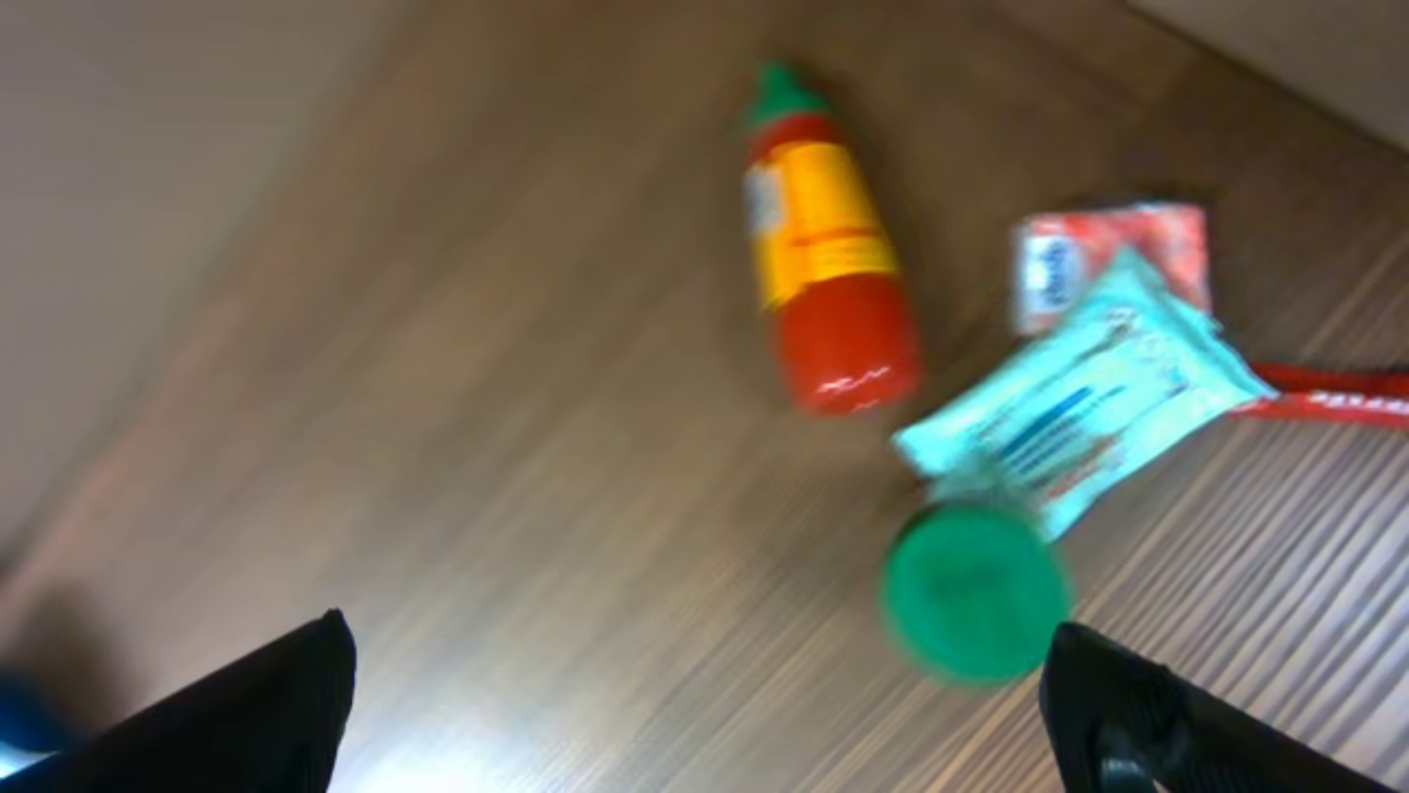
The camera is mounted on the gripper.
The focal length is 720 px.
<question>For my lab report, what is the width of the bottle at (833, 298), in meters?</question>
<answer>0.060 meters</answer>
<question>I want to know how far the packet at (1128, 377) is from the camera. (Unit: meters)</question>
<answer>0.319 meters</answer>
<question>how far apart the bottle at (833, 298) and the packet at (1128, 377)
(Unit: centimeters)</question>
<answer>13.7 centimeters</answer>
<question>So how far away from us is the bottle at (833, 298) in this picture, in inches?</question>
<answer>13.1 inches</answer>
